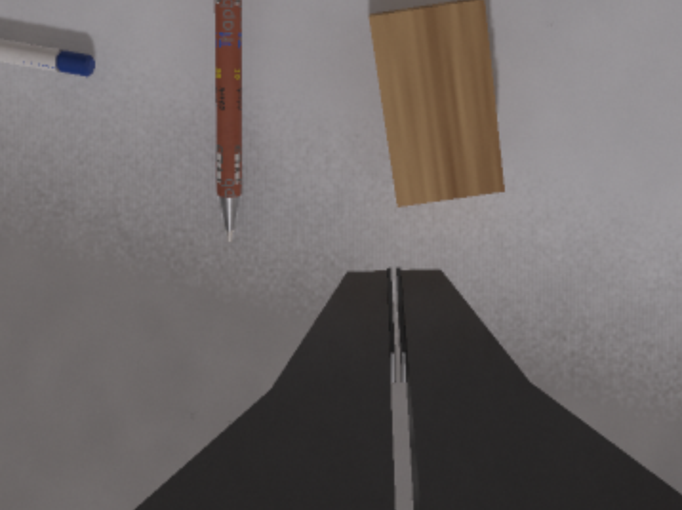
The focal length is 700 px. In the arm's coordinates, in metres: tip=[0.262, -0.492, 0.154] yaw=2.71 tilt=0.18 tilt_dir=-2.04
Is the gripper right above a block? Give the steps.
Block: at (439, 101)
Spot straight below the gripper: (382, 129)
Gap right in the picture ≈ 0.017 m
Gap up in the picture ≈ 0.013 m
Picture right, in the arm's axes = (cos(yaw), sin(yaw)) = (cos(2.71), sin(2.71)) = (-0.908, 0.418)
Picture up, in the arm's axes = (-sin(yaw), cos(yaw)) = (-0.418, -0.908)
Move = gap right × picture right + gap up × picture up = 0.017 × (-0.908, 0.418) + 0.013 × (-0.418, -0.908) = (-0.021, -0.005) m
Target = tip + move = (0.262, -0.492) + (-0.021, -0.005) = (0.241, -0.497) m
Length of the move = √((-0.021)² + (-0.005)²) = 0.022 m
Lined up (within 0.02 m)? 0.022 ≥ 0.02, so no
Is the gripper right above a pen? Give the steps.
Pen: at (229, 92)
Spot straight below the gripper: (382, 129)
Gap right in the picture ≈ -0.050 m
Gap up in the picture ≈ 0.015 m
Picture right, in the arm's axes = (cos(yaw), sin(yaw)) = (cos(2.71), sin(2.71)) = (-0.908, 0.418)
Picture up, in the arm's axes = (-sin(yaw), cos(yaw)) = (-0.418, -0.908)
Move = gap right × picture right + gap up × picture up = -0.050 × (-0.908, 0.418) + 0.015 × (-0.418, -0.908) = (0.039, -0.035) m
Target = tip + move = (0.262, -0.492) + (0.039, -0.035) = (0.301, -0.527) m
Length of the move = √(0.039² + (-0.035)²) = 0.052 m
Lined up (within 0.02 m)? 0.052 ≥ 0.02, so no
